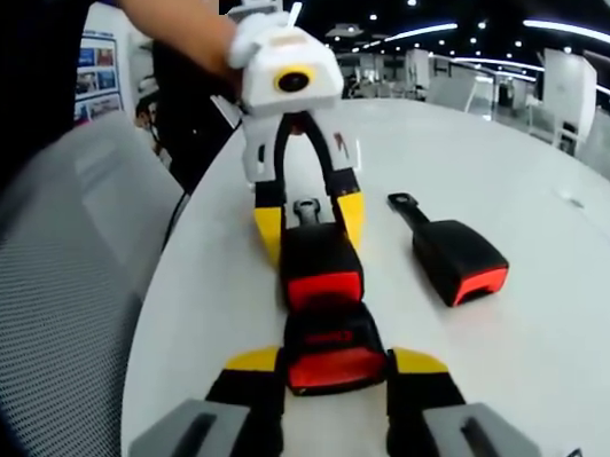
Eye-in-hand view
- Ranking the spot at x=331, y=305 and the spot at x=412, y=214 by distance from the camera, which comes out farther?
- The spot at x=412, y=214.
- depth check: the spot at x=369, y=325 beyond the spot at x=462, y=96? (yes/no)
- No.
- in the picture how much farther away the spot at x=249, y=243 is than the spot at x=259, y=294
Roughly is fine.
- About 5 cm.
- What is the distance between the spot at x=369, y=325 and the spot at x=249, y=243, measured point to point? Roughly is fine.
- About 15 cm.
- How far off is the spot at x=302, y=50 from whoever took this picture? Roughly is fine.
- About 13 cm.
